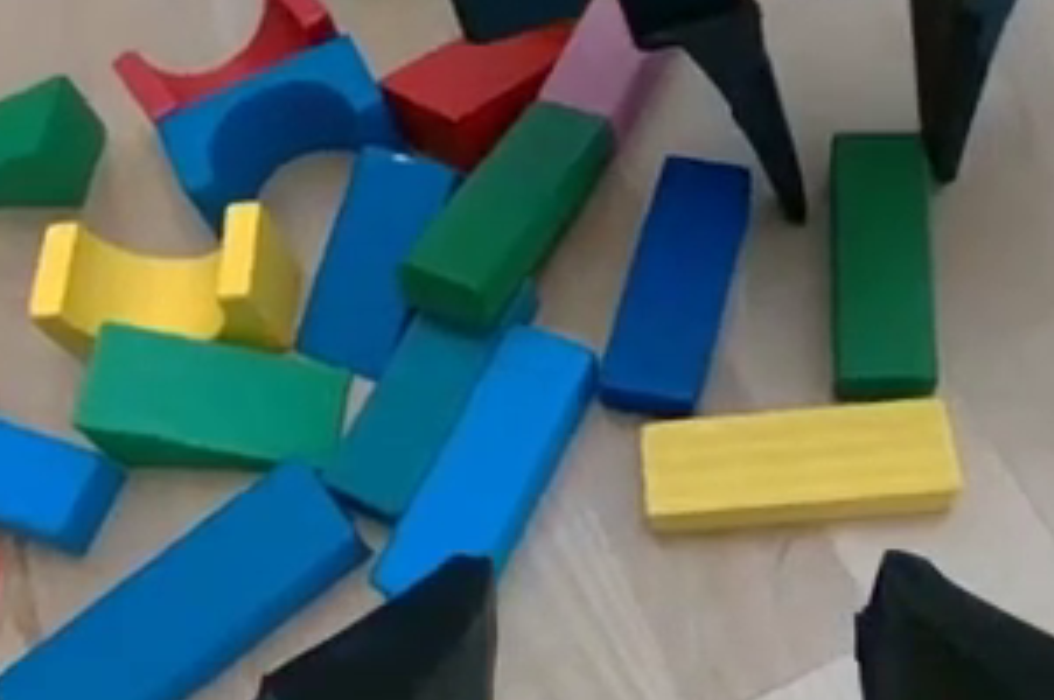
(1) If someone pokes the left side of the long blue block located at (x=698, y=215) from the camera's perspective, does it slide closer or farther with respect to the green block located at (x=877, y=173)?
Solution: closer
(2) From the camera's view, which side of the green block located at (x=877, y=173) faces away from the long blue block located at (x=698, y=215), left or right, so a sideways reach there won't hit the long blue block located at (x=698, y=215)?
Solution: right
